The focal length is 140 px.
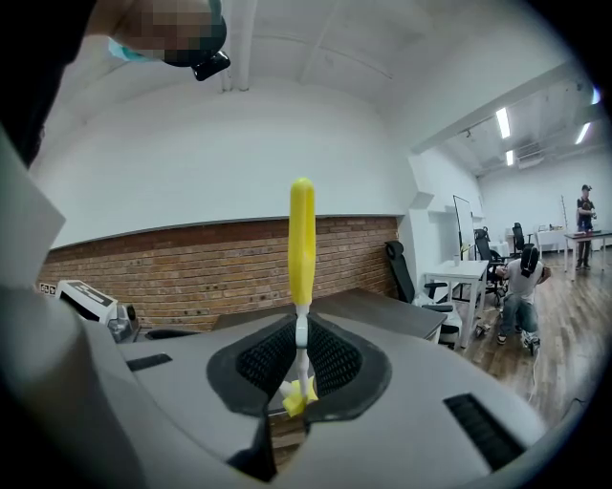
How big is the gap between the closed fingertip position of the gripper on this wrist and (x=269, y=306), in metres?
1.06

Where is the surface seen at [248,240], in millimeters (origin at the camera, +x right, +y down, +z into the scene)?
(-428, -18, 1037)

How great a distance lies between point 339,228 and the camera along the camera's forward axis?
1.28m

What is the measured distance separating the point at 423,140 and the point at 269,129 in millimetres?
1509

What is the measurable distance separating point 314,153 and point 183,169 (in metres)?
1.03

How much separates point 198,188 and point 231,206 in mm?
282

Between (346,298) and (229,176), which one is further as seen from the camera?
(346,298)

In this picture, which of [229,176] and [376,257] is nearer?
[229,176]

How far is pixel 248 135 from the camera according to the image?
0.94 meters

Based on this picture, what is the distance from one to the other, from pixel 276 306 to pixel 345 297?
544mm

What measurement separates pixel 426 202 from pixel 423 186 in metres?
0.25

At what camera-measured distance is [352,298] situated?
1035 millimetres

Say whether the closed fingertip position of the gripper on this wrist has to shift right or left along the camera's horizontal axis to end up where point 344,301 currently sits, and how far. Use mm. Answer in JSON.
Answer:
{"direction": "right", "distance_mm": 298}

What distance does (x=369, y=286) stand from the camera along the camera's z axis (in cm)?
133.2

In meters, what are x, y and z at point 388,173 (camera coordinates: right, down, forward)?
(0.903, -0.753, 1.357)

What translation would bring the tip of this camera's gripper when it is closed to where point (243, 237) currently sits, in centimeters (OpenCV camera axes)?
(-45.5, -9.2, 92.1)

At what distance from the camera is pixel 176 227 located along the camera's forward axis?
0.87 m

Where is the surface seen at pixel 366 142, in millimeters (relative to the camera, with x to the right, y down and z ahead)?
(659, -1075, 1307)

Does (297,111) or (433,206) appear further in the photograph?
(433,206)

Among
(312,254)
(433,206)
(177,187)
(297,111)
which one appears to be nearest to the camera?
(312,254)

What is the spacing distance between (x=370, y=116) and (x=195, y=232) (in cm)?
228.7

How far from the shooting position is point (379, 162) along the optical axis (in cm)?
132.7

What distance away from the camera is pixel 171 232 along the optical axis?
860mm

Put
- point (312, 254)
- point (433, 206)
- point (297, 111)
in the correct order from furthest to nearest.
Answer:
point (433, 206) > point (297, 111) > point (312, 254)

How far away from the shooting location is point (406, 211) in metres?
1.37

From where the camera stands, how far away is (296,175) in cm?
104.2

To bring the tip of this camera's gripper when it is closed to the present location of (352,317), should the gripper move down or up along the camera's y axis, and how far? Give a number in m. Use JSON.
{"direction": "down", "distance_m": 0.378}
